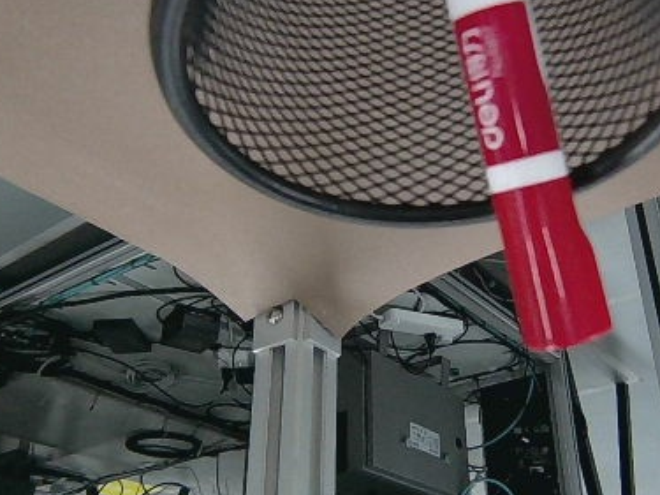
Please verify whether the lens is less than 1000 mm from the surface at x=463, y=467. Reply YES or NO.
NO
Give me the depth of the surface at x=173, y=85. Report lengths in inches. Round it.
Roughly 6 in
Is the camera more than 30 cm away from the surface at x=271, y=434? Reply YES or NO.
YES
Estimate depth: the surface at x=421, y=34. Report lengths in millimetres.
Roughly 180 mm
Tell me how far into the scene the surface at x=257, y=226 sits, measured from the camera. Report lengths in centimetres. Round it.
Roughly 35 cm
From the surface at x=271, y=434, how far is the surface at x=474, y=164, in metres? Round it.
Roughly 0.23 m
